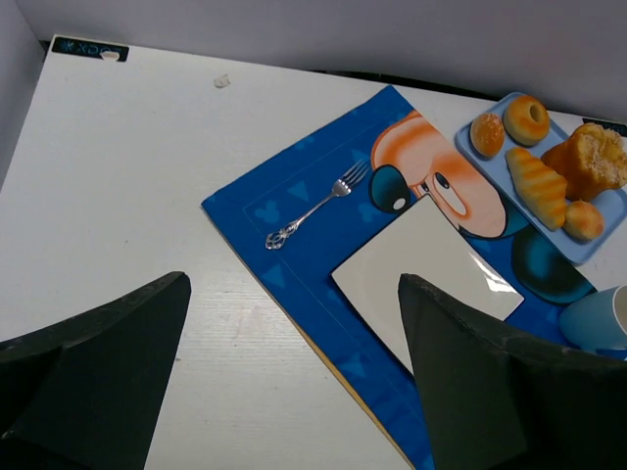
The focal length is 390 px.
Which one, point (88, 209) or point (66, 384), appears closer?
point (66, 384)

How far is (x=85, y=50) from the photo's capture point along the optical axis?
0.613m

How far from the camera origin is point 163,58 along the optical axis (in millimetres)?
635

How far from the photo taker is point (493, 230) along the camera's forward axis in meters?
0.625

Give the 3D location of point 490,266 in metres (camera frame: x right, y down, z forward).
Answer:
(0.280, 0.043, 0.581)

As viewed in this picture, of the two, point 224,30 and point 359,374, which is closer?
point 359,374

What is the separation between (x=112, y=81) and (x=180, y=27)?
5.45 inches

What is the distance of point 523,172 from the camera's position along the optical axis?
65.4 centimetres

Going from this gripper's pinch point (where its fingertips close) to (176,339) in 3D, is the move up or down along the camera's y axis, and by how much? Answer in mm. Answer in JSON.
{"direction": "down", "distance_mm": 20}

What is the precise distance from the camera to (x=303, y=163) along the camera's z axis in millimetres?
605

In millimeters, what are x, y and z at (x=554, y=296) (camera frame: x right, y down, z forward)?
(390, 91, 600)

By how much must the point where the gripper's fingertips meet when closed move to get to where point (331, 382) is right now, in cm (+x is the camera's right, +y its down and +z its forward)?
(3.8, 16.7, 34.2)

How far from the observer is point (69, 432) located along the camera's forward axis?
0.077 m

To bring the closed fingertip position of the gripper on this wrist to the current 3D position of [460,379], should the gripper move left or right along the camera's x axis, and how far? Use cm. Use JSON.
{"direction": "right", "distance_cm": 4.3}

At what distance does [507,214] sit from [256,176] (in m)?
0.423

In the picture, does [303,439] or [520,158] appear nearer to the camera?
[303,439]

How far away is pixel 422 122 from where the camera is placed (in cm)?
68.1

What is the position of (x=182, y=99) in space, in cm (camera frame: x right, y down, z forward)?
(-19.7, -22.2, 61.0)

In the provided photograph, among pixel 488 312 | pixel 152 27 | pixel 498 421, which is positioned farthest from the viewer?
pixel 152 27

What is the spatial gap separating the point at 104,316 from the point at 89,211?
0.488 meters

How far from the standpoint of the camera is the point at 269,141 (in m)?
0.610

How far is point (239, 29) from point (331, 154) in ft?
0.817

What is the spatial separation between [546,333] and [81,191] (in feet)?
2.312

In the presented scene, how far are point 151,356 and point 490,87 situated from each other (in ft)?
2.651

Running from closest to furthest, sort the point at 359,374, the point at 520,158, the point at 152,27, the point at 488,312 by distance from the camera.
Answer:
the point at 359,374
the point at 488,312
the point at 152,27
the point at 520,158

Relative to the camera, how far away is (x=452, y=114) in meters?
0.705

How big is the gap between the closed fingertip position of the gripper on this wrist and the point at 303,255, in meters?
0.397
